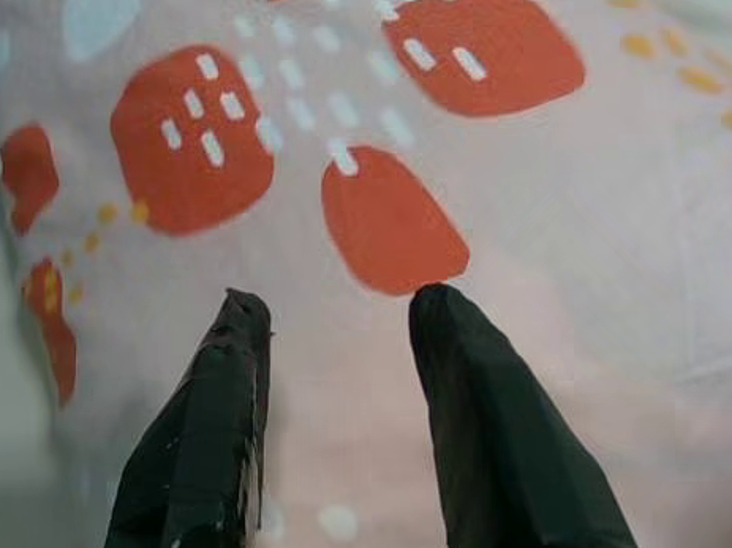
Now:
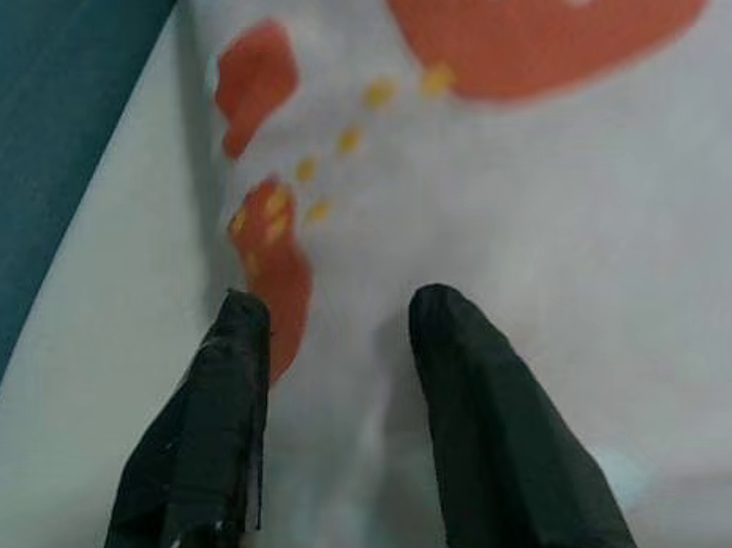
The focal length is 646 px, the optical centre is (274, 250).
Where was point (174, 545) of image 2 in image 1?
on the gripper
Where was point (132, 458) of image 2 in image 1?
on the gripper
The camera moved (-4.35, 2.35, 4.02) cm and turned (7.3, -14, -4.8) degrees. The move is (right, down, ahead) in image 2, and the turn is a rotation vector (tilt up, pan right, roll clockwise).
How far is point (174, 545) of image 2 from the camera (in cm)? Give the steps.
In image 1: it moves with the camera, so can't triangulate
Depth: about 6.1 cm
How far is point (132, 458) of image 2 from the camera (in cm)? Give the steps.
In image 1: it moves with the camera, so can't triangulate
Depth: about 7.3 cm
